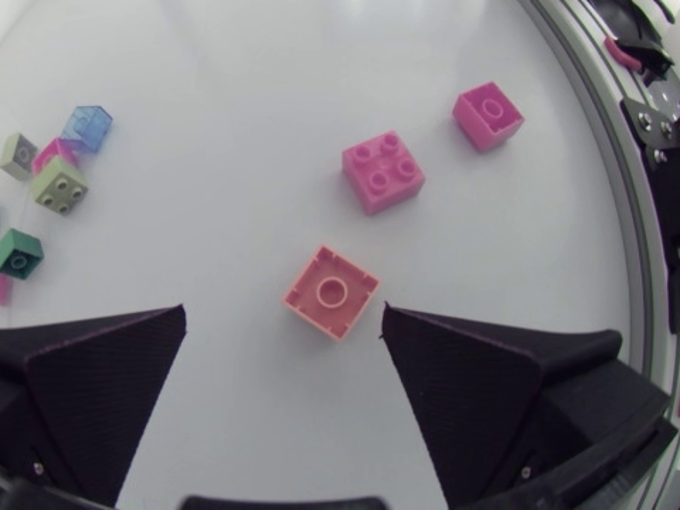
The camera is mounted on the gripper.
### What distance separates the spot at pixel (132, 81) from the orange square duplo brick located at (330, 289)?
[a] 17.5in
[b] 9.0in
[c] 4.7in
b

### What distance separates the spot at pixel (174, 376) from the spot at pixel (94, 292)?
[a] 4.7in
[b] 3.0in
b

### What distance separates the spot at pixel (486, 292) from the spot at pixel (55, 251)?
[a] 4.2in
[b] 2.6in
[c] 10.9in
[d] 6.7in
c

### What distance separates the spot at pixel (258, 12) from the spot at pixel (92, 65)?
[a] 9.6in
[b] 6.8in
b

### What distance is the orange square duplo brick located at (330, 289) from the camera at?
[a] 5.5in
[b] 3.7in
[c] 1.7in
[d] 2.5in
a

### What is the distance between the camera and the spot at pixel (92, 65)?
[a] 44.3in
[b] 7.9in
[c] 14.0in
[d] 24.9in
b

